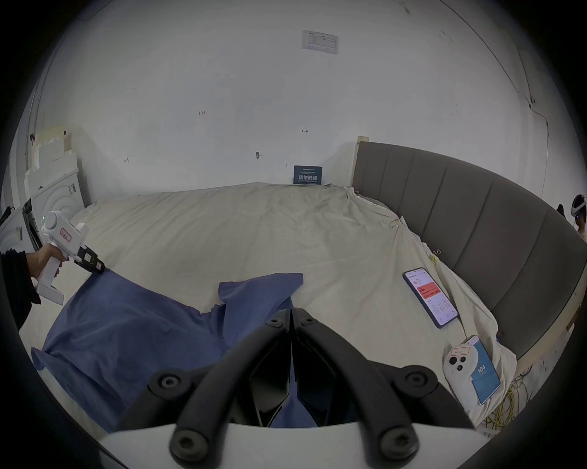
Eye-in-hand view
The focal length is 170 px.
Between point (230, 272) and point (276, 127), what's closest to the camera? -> The nearer to the camera, of point (230, 272) and point (276, 127), is point (230, 272).
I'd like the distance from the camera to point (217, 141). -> In this image, the depth of point (217, 141) is roughly 0.863 m.
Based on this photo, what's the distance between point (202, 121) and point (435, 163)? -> The 3D distance between point (202, 121) and point (435, 163) comes to 1.135 m.
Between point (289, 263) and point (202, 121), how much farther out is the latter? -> The range offset of point (202, 121) beyond point (289, 263) is 0.389 m.
